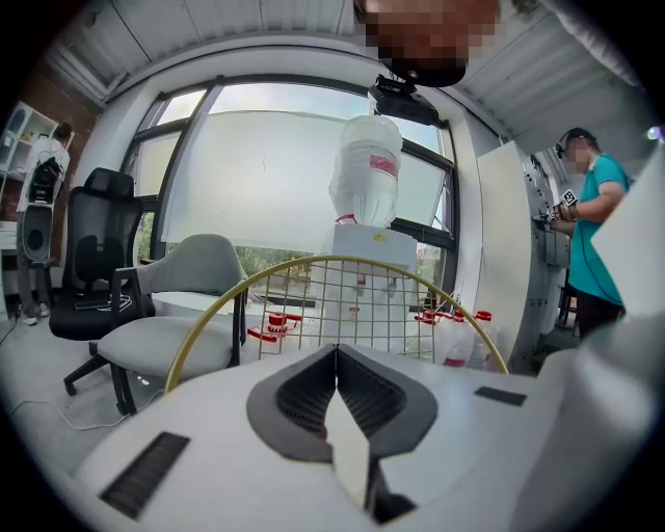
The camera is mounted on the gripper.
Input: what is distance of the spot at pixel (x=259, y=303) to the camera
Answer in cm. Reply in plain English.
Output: Looking through the camera, the spot at pixel (x=259, y=303) is about 89 centimetres away.
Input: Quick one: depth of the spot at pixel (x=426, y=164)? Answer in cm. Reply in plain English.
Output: The spot at pixel (x=426, y=164) lies at roughly 128 centimetres from the camera.
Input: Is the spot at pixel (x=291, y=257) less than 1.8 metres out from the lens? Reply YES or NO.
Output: YES.
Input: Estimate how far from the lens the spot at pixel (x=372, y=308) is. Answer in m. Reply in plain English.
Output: The camera is separated from the spot at pixel (x=372, y=308) by 0.44 metres.
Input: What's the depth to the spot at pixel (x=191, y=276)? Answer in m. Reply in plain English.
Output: The z-distance from the camera to the spot at pixel (x=191, y=276) is 0.56 metres.
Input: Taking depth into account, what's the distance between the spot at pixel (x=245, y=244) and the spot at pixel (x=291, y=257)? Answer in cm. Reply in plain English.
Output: The vector from the spot at pixel (x=245, y=244) to the spot at pixel (x=291, y=257) has a length of 35 centimetres.
